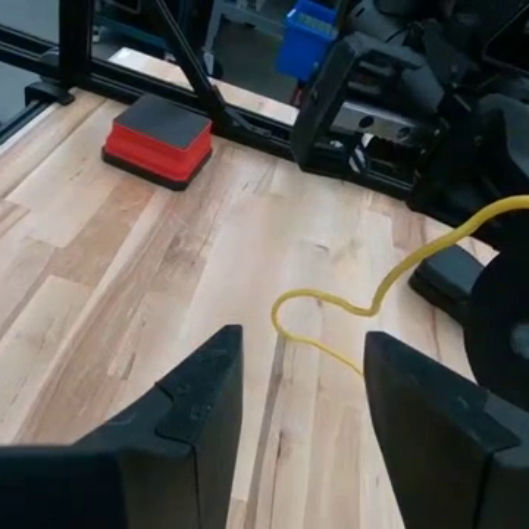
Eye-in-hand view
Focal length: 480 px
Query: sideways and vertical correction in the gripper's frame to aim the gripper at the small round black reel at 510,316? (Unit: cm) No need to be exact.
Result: 8 centimetres to the right, 2 centimetres down
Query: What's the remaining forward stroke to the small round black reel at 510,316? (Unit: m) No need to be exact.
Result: 0.06 metres
